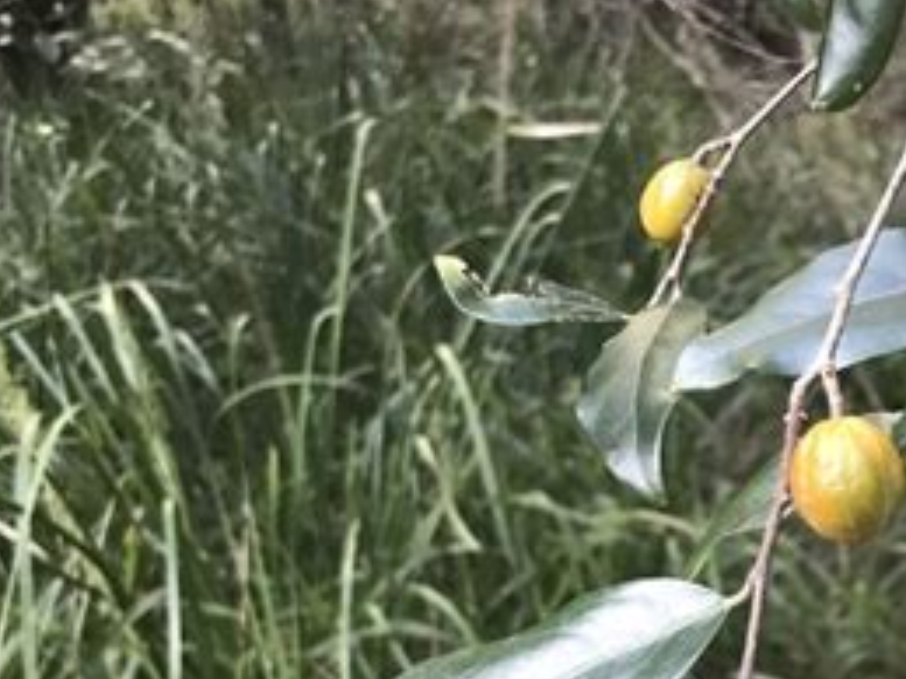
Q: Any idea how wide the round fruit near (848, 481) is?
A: 16 millimeters
